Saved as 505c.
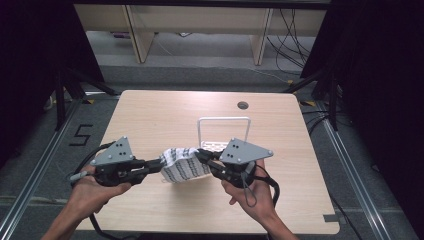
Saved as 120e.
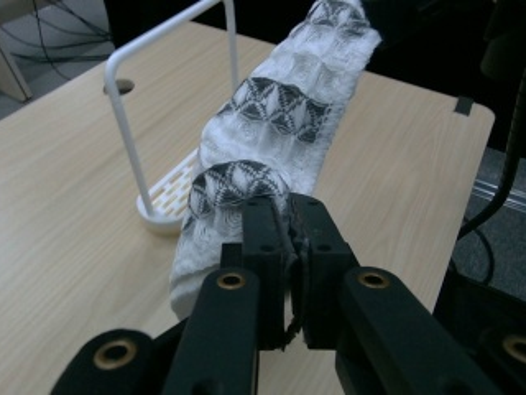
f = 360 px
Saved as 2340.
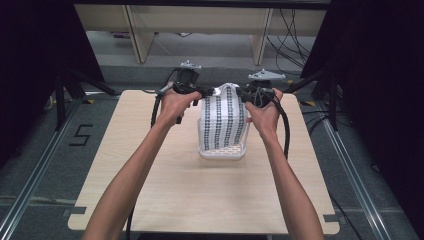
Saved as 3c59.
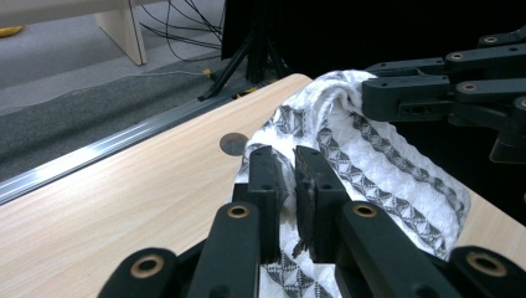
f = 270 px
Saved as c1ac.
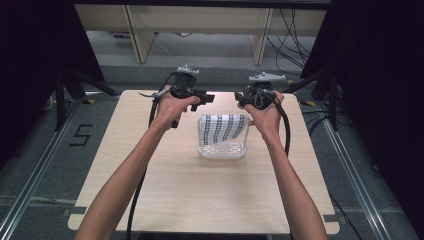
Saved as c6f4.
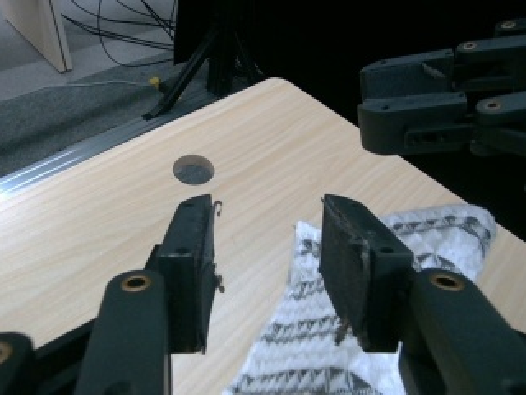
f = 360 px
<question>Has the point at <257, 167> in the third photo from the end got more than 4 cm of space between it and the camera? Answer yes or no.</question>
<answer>yes</answer>
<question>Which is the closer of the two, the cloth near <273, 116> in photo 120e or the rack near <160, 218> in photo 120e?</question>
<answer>the cloth</answer>
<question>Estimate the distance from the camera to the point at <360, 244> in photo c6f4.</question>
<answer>approximately 7.8 cm</answer>
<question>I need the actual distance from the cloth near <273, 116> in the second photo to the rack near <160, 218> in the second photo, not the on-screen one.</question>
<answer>approximately 27.0 cm</answer>
